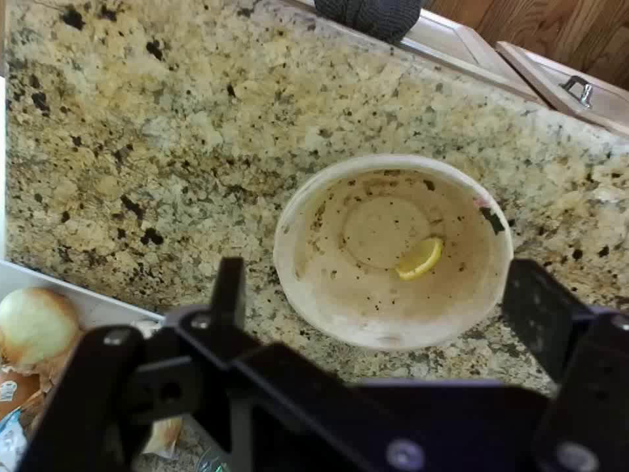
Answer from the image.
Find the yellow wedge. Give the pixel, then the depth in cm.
(419, 258), 47.4 centimeters
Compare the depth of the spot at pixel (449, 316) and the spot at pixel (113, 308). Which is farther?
The spot at pixel (113, 308).
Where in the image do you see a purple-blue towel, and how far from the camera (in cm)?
I can't see the purple-blue towel here.
